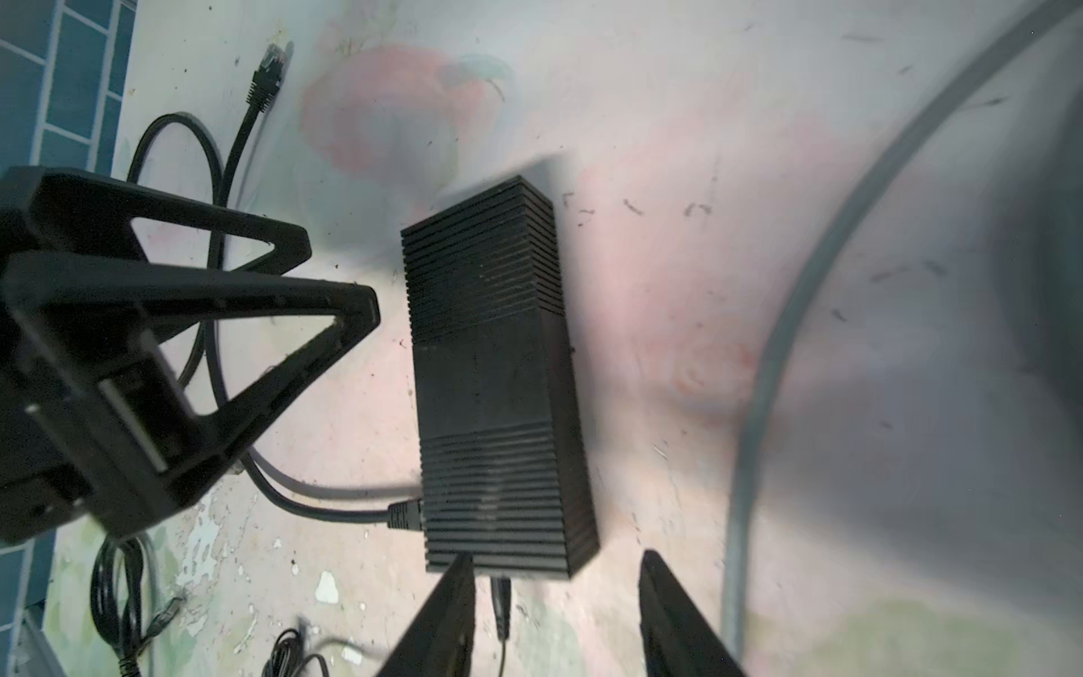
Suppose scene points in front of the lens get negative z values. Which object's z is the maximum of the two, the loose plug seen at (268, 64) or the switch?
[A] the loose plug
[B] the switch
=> B
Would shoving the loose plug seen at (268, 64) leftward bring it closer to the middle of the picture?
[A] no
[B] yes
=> A
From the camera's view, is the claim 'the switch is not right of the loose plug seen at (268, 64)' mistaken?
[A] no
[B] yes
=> B
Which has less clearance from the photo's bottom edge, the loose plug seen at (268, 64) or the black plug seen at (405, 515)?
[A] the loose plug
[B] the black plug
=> B
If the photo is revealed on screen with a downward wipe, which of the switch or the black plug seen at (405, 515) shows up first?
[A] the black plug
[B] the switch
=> B
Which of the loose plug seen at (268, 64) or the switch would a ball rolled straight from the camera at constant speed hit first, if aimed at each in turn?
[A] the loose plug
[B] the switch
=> B
